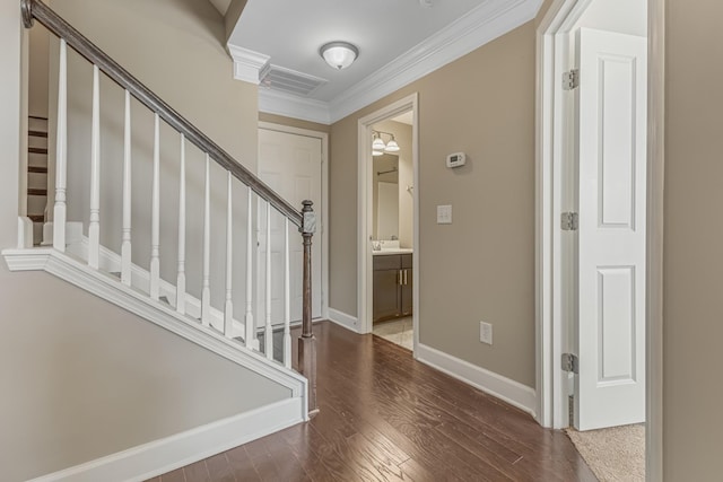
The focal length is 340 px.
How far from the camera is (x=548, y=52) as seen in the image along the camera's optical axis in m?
1.81

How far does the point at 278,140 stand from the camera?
11.9ft

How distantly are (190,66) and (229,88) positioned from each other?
0.29 m

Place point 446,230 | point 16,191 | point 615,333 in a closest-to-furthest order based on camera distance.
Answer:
point 16,191 → point 615,333 → point 446,230

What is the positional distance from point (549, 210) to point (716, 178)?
1.06 metres

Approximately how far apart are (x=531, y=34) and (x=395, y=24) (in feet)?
2.91

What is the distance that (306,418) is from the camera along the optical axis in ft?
6.24

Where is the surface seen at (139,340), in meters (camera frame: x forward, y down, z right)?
(1.46, 0.43, -0.95)

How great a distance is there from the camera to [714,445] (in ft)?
2.56

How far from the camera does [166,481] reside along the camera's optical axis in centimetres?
144

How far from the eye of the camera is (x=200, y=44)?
2.52 meters

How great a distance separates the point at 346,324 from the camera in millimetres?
3701

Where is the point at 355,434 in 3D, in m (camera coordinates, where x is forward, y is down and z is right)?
(1.77, 1.01, -0.03)

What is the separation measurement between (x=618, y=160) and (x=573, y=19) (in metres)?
0.74

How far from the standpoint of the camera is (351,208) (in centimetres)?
363

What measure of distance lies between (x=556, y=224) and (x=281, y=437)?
5.99 feet

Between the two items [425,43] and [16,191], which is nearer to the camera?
[16,191]

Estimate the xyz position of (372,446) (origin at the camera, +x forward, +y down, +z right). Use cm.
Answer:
(167, 101, 5)

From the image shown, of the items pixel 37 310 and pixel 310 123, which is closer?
pixel 37 310

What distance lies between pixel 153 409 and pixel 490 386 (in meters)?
1.91

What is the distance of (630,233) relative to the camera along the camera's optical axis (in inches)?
71.0

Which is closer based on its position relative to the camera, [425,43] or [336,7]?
[336,7]

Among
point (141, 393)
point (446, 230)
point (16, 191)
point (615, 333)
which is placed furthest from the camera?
point (446, 230)
